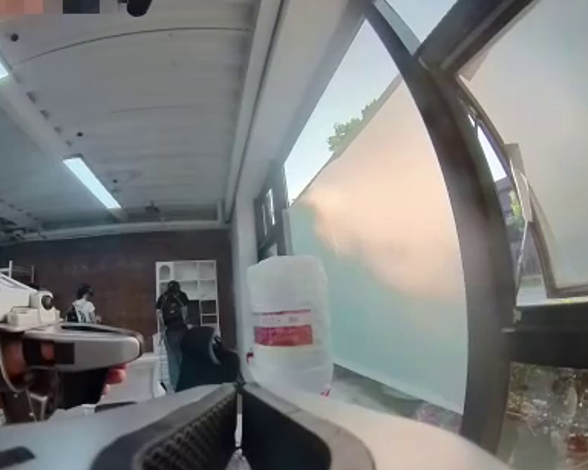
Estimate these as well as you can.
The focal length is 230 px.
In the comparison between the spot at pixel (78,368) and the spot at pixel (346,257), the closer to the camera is the spot at pixel (78,368).
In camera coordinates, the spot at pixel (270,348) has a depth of 0.6 m.
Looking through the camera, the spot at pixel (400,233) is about 1.0 m away.
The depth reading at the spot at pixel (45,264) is 2.7 m.
